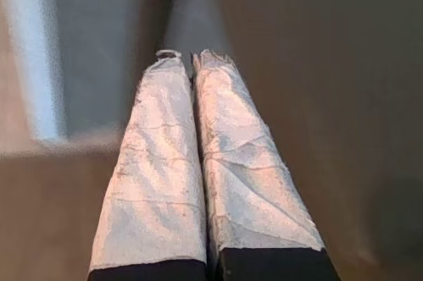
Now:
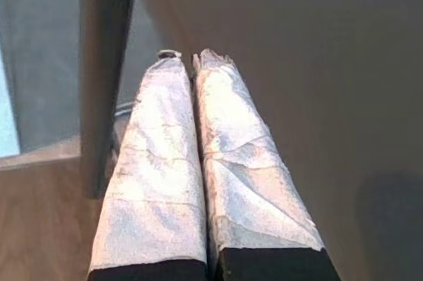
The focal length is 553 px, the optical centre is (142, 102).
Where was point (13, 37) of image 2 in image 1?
[55, 23]
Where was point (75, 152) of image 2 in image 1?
[112, 139]
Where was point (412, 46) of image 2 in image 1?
out of view
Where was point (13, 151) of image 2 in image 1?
[52, 134]
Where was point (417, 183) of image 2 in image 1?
out of view
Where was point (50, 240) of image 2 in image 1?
[86, 226]
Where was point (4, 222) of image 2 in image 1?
[42, 205]
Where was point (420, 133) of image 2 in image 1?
out of view
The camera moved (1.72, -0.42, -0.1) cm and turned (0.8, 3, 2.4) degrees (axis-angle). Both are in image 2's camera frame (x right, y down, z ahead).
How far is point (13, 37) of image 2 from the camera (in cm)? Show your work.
Same point in image 1: (55, 23)
Lens distortion: small
Without the rotation = (55, 23) rotated by (-0.8, -3, -2.4) degrees = (22, 34)
Shift in x = 22 - 13 = 9 px, too small to triangulate
Estimated depth ~ 103.6 cm
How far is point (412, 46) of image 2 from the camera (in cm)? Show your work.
Same point in image 1: out of view, so can't triangulate
Estimated depth ~ 27.1 cm
